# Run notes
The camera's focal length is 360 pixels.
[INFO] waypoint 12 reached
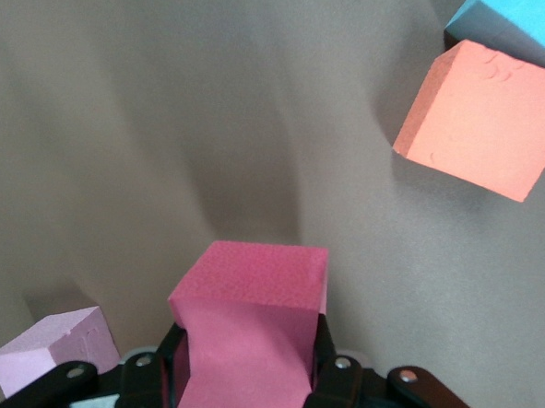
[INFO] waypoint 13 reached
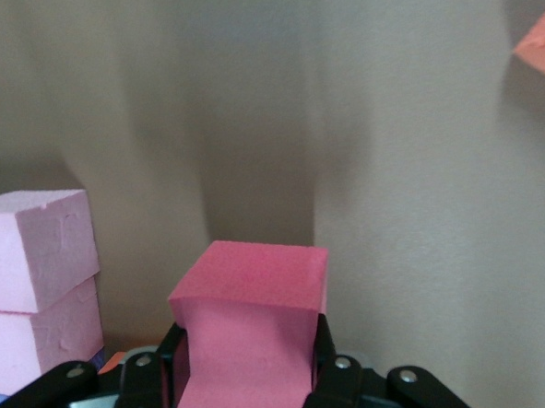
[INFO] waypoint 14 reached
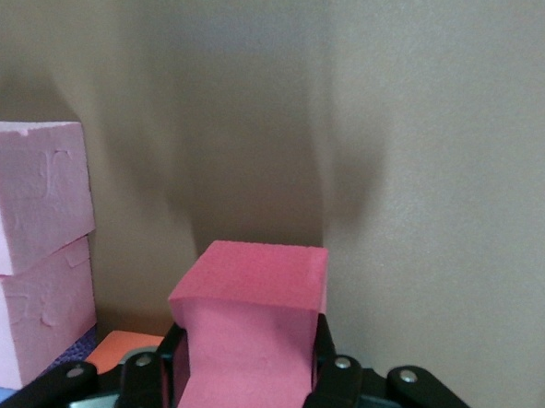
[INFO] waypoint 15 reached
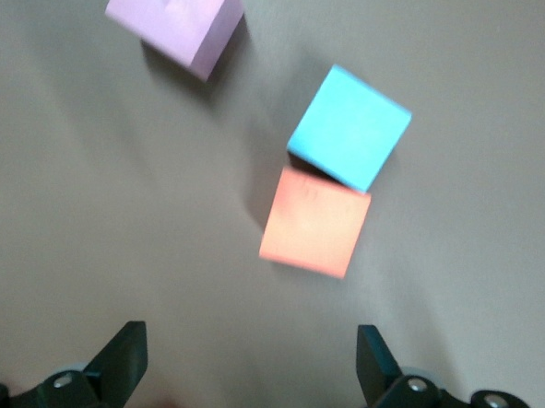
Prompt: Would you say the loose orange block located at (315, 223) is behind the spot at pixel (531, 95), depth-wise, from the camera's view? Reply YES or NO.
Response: NO

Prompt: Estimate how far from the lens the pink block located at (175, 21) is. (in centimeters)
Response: 22.4 centimetres

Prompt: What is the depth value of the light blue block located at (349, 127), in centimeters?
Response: 23.2 centimetres

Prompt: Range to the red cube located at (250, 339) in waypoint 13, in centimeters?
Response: 13.2 centimetres

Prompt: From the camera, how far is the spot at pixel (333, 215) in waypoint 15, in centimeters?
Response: 24.3 centimetres

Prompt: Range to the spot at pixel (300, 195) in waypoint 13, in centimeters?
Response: 22.4 centimetres

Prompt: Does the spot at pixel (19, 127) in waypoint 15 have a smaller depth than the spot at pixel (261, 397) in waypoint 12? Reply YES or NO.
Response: NO

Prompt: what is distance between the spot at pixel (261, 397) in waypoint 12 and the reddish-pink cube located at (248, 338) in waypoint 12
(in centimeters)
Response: 2.7 centimetres

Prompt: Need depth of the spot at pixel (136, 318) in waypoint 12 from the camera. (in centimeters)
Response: 30.6 centimetres

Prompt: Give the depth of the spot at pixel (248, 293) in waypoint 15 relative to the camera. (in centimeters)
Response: 31.5 centimetres

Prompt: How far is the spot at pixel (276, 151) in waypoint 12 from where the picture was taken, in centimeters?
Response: 25.0 centimetres

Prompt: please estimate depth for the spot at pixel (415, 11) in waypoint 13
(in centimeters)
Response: 18.8 centimetres

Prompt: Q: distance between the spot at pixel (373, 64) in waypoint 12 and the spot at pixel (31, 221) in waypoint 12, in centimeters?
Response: 29.8 centimetres

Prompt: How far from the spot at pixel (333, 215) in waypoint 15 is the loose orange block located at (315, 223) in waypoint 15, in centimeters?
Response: 1.3 centimetres

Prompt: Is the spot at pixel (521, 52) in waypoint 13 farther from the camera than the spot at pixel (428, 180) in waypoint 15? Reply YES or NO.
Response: NO

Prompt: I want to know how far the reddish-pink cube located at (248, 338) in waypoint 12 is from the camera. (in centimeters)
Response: 13.2 centimetres

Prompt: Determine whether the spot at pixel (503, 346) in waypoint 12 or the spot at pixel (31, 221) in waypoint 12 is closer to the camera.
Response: the spot at pixel (503, 346) in waypoint 12

